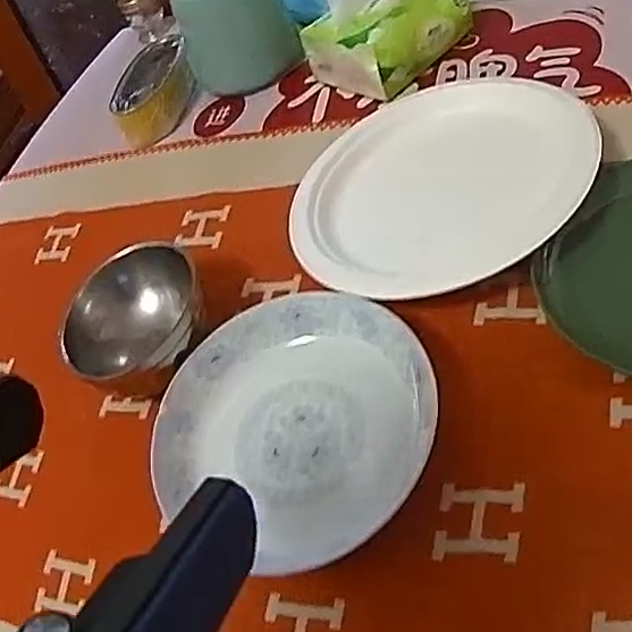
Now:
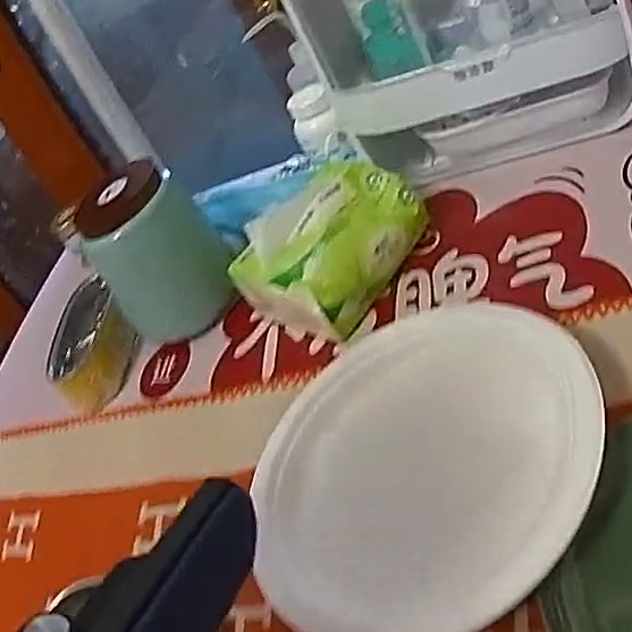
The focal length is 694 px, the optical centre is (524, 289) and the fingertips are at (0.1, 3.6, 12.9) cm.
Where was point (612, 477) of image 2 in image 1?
[597, 201]
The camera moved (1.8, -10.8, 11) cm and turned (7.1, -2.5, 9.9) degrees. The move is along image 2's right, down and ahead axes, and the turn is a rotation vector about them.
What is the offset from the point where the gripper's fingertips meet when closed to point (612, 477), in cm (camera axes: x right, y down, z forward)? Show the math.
Same point in image 1: (597, 201)
Lens distortion: small
With the camera's turn undone = (597, 201) rotated by (-7.1, 2.5, -9.9) degrees = (618, 273)
Shift in y = 273 − 477 = -204 px
Pixels from centre = 273 − 289 = -16 px
Depth = (focal length × move down − pixels from centre × move ahead) / shift = (694 × (-10.8) − (-16) × 11) / (-204) = (-7495.2 − (-176)) / (-204) = -7319.2 / (-204) = 35.9 cm
Right of the camera ≈ 4.7 cm
Down from the camera ≈ 10.0 cm
Offset = (right, down, depth) − fingertips = (4.7, 10.0, 35.9) − (0.1, 3.6, 12.9) = (4.6, 6.4, 23.0) cm
If I closed now, would that point be between the fingertips? no
